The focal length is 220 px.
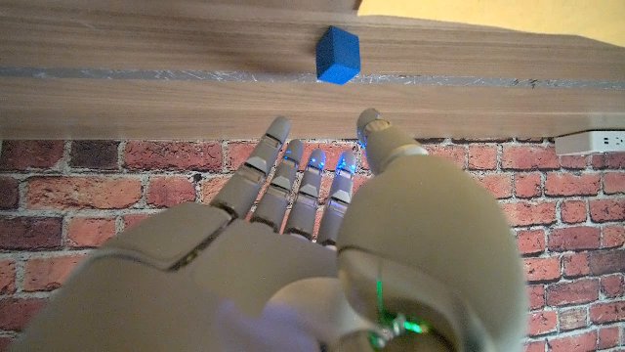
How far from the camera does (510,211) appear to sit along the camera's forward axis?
1.878 feet

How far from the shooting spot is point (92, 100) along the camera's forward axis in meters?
0.26

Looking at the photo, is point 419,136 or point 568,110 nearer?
point 568,110

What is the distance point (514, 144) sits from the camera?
1.897ft

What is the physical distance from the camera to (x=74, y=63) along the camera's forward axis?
7.39 inches

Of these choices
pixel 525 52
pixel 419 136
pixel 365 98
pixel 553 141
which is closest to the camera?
pixel 525 52

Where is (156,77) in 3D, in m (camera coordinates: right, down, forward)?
(-0.158, -0.097, 0.215)

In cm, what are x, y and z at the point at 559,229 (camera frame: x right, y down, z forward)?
(66.3, 11.5, 59.2)

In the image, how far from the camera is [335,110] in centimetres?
32.7

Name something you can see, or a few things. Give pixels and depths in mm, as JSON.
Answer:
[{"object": "block", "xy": [338, 54], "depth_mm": 159}]

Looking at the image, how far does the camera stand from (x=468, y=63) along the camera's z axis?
0.21m

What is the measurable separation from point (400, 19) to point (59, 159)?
24.93 inches

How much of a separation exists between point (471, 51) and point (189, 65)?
0.827 feet

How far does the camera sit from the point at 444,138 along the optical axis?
546 millimetres

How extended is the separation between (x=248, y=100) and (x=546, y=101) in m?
0.42

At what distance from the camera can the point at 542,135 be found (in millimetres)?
549

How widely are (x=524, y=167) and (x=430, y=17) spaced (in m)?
0.65

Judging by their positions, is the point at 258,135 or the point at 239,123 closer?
the point at 239,123
